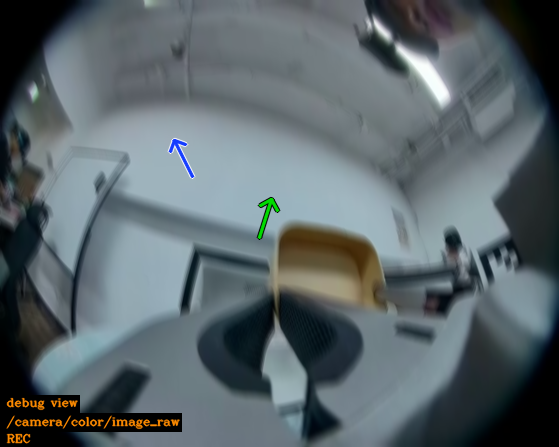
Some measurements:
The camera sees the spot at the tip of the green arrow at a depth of 0.976 m.
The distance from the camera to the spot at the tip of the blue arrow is 0.901 m.
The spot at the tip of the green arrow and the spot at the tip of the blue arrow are 1.070 m apart.
